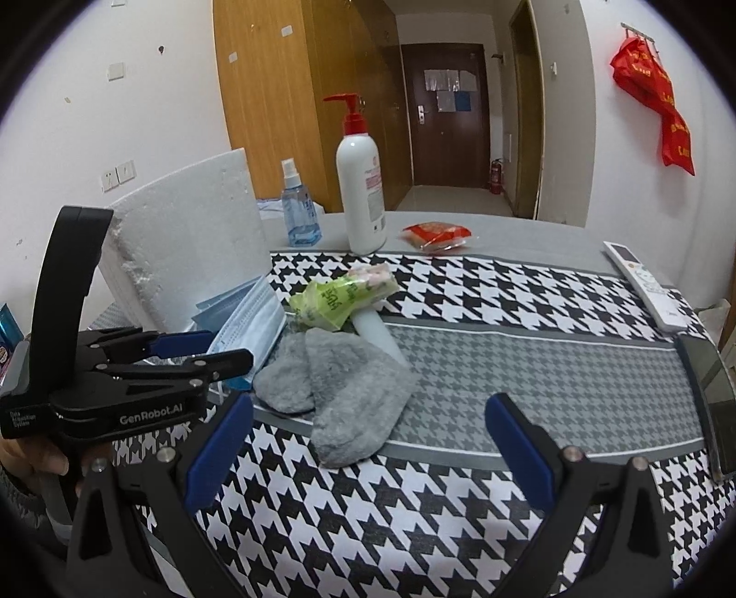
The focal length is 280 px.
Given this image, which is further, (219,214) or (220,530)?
(219,214)

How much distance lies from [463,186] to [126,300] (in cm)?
382.9

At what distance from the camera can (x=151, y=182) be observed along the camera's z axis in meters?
0.17

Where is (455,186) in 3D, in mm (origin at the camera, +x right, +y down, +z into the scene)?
(1134, -1649, 3311)

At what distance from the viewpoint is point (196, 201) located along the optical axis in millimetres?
217

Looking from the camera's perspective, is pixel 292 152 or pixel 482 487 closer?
pixel 482 487

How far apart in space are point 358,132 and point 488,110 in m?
3.56

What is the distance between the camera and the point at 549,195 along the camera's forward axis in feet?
4.55

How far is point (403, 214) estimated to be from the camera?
0.45 metres

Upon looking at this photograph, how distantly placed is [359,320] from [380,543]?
0.540 ft

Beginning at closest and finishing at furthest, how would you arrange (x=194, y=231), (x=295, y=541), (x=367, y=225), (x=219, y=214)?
1. (x=295, y=541)
2. (x=194, y=231)
3. (x=219, y=214)
4. (x=367, y=225)

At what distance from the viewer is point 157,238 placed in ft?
0.62

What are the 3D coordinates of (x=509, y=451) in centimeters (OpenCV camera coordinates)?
(5.0, 4.9, 8.2)

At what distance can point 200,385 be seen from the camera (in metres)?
0.12

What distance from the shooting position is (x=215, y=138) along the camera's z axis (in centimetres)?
117.0

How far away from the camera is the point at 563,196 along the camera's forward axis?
1.17 metres

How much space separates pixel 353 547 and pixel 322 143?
148.0 centimetres
